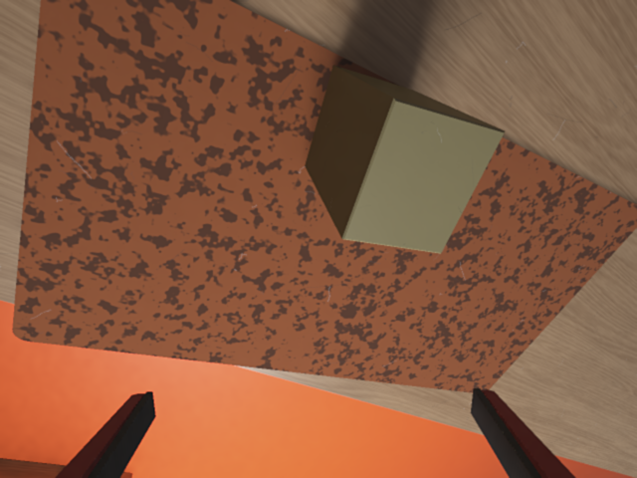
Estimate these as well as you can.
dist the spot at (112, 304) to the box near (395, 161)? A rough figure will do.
230 millimeters.
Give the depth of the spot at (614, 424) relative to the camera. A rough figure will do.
587 millimeters.
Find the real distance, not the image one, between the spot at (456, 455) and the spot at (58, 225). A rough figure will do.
2269 millimeters.
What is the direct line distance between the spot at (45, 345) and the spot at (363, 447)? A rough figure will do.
1362 millimeters.
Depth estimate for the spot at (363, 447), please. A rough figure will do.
1714 millimeters.
